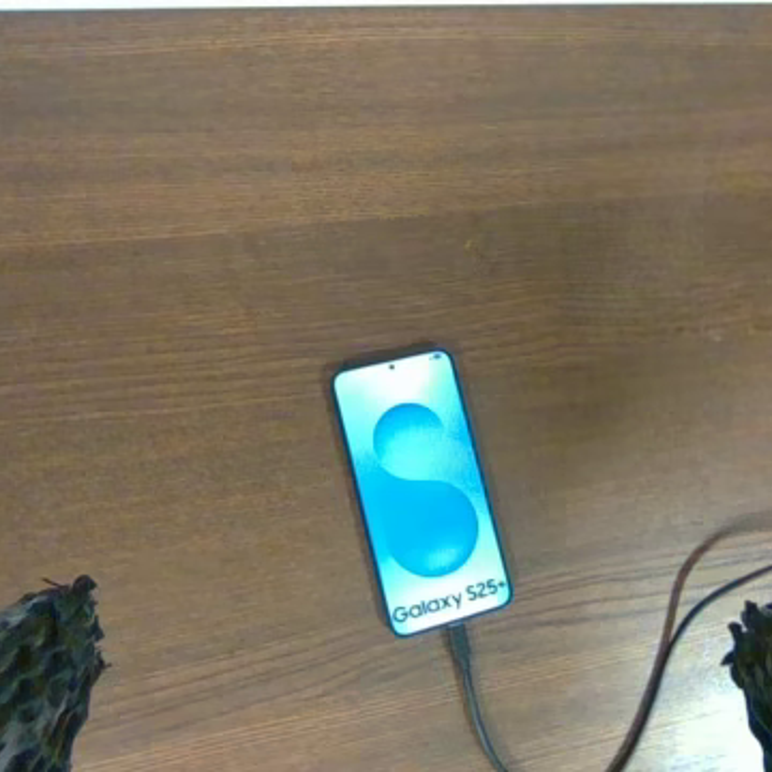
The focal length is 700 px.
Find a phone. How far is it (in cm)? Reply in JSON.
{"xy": [397, 395], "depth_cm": 41.3}
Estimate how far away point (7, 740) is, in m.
0.08
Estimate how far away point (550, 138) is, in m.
0.47
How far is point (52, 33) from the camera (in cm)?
41.2
